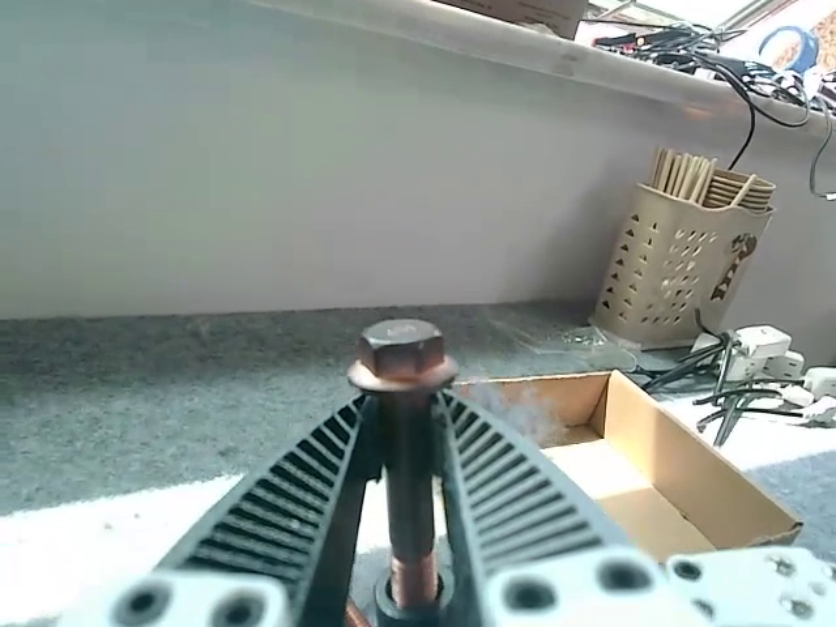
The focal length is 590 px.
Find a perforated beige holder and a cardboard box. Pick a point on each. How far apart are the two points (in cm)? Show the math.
Perforated beige holder: pixel (683, 254), depth ≈ 54.8 cm
Cardboard box: pixel (660, 482), depth ≈ 38.8 cm
Offset in the image plane ≈ 18.8 cm
Depth offset = 54.8 - 38.8 = 16.0 cm
Distance = √(offset in the image plane² + depth offset²) = √(18.8² + 16.0²) = 24.7 cm
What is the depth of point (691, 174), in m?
0.558
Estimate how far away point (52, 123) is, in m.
0.375
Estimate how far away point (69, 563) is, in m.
0.256
